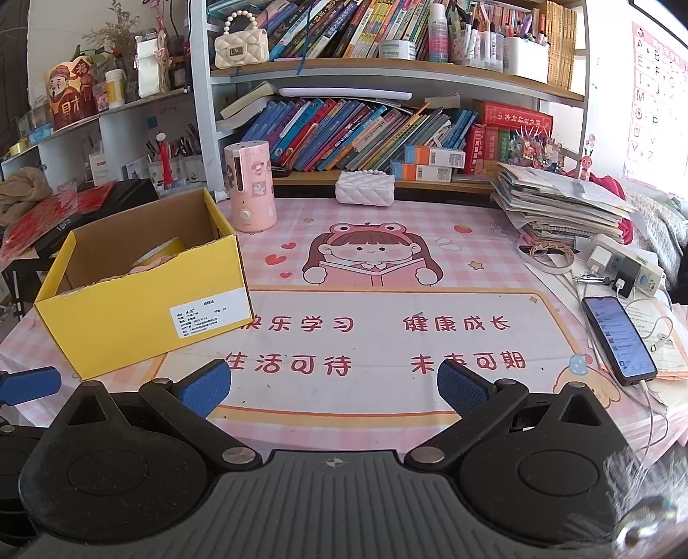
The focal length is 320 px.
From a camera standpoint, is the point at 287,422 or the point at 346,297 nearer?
the point at 287,422

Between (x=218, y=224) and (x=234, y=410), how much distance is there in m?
0.215

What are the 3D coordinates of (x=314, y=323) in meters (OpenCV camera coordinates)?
(-0.021, 0.044, 0.370)

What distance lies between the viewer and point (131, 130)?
0.826 metres

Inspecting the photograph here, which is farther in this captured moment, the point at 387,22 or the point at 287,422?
the point at 387,22

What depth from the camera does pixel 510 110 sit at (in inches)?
24.99

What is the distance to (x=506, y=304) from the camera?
38.6cm

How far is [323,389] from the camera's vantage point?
0.293m

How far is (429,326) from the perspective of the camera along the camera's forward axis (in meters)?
0.361

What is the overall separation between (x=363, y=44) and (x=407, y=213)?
414mm

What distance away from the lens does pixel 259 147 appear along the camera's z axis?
0.503 metres

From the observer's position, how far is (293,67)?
58.3cm

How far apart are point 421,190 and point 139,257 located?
1.996 feet

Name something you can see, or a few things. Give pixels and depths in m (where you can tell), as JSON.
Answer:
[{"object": "phone", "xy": [619, 340]}, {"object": "pink humidifier", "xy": [250, 189], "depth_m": 0.530}, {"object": "white quilted pouch", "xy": [366, 191], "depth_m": 0.637}]

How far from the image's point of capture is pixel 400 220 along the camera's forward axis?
603 millimetres

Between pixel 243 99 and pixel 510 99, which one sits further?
pixel 510 99

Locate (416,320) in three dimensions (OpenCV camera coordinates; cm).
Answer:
(9.8, 4.1, 36.9)

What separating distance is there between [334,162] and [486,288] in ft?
1.670
